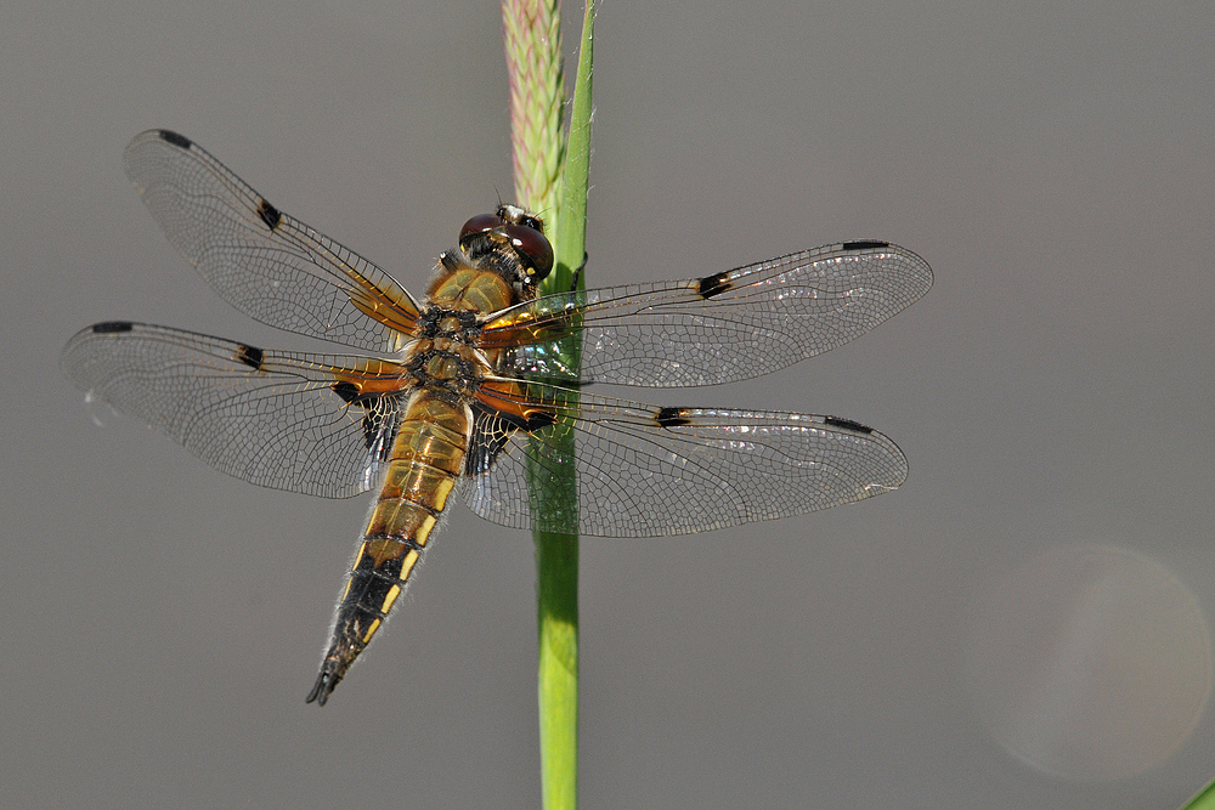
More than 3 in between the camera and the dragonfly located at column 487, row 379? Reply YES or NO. YES
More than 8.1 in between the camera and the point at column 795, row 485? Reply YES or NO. NO
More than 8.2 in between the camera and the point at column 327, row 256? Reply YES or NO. NO
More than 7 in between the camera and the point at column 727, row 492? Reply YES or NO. NO
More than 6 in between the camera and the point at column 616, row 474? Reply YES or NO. NO
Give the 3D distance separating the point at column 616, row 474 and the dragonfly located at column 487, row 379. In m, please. They're about 0.014 m apart.
